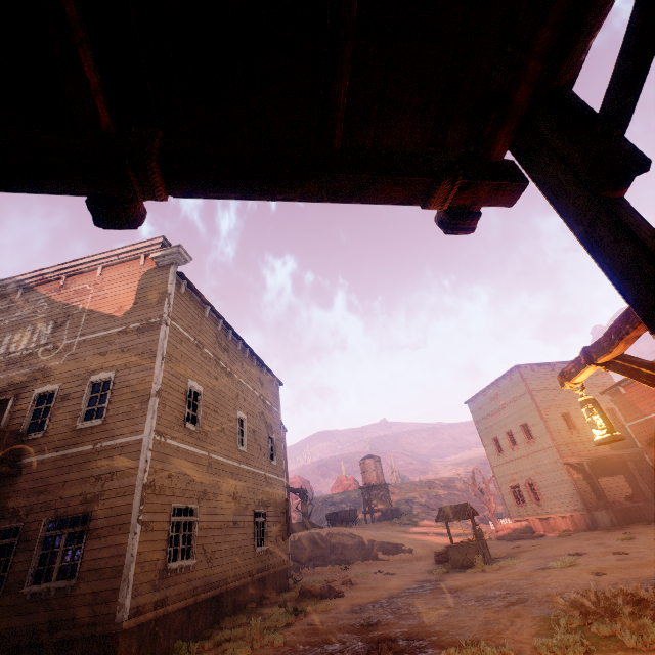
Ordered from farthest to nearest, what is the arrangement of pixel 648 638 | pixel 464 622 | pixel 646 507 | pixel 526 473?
pixel 526 473
pixel 646 507
pixel 464 622
pixel 648 638

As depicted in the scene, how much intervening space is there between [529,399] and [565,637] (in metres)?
22.8

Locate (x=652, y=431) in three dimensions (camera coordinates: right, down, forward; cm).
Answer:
(1781, 569, 1795)

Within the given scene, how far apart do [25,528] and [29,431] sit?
3.42m

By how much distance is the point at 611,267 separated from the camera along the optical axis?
126cm

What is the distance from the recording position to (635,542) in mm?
12625

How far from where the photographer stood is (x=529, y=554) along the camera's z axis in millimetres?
14375

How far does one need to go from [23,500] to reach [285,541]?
39.8 ft

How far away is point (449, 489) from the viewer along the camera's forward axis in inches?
2036

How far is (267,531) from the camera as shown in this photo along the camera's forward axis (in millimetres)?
15359

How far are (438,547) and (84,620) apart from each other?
776 inches

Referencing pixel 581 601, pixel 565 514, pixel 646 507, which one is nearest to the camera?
pixel 581 601

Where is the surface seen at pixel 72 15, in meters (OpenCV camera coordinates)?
(-0.92, -1.12, 1.18)

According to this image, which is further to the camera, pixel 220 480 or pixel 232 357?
pixel 232 357

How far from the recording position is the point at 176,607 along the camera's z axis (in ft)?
28.1

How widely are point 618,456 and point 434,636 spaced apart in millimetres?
21234

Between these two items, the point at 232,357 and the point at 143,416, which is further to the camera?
the point at 232,357

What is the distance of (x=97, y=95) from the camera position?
1.35 meters

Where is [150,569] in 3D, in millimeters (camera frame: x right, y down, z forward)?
(-4397, 6028, 8156)

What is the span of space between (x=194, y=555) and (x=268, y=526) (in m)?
6.44

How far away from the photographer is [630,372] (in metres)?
2.57

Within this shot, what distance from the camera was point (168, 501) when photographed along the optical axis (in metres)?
9.30

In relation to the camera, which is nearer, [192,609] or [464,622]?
[464,622]
